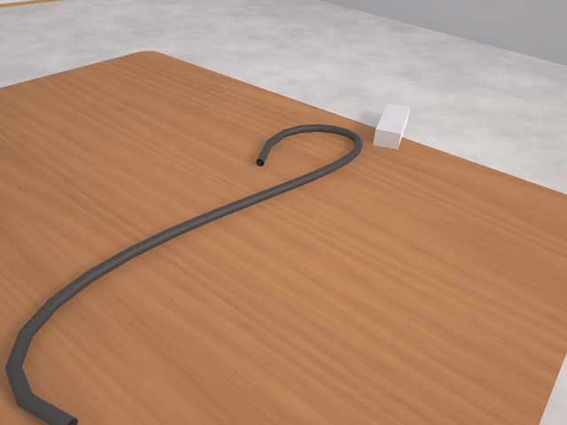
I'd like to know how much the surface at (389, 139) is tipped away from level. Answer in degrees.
90 degrees
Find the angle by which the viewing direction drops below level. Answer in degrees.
36 degrees
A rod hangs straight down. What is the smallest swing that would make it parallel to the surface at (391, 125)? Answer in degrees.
90 degrees
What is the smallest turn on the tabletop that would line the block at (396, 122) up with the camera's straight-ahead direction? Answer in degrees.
18 degrees
